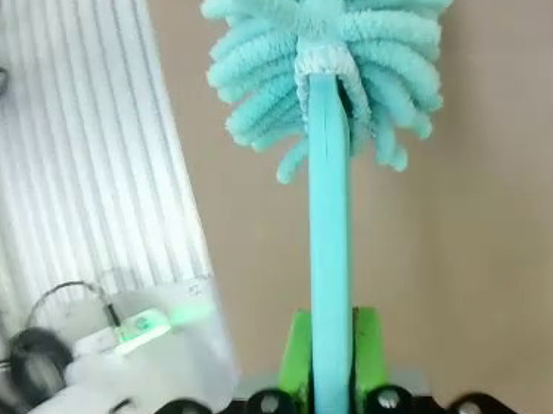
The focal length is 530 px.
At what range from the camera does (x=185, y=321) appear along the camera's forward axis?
611 millimetres

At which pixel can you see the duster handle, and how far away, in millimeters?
(331, 246), 119 millimeters

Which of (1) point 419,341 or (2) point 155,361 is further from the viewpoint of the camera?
(2) point 155,361

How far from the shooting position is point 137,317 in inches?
24.25

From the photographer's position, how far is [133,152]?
2.040 feet

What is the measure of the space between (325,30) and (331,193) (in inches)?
1.43

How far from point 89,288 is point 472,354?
488mm

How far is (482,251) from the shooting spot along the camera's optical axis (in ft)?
1.16

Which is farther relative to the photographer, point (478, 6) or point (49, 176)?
point (49, 176)

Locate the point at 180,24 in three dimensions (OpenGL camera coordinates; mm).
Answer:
(-80, 150, -417)

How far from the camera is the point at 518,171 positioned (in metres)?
0.34

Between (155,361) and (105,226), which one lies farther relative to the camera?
(105,226)

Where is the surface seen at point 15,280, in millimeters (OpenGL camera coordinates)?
(-393, -113, -732)

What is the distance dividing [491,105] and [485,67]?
27 mm

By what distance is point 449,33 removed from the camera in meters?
0.34

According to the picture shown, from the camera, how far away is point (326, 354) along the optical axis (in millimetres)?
117

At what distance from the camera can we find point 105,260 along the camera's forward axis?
0.65 meters

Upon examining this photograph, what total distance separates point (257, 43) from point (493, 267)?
0.29 m
